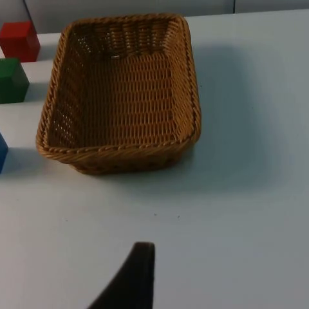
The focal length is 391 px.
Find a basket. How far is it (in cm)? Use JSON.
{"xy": [122, 90], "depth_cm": 61.4}
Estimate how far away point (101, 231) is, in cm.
45.4
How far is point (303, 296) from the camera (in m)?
0.39
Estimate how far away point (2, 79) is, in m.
0.58
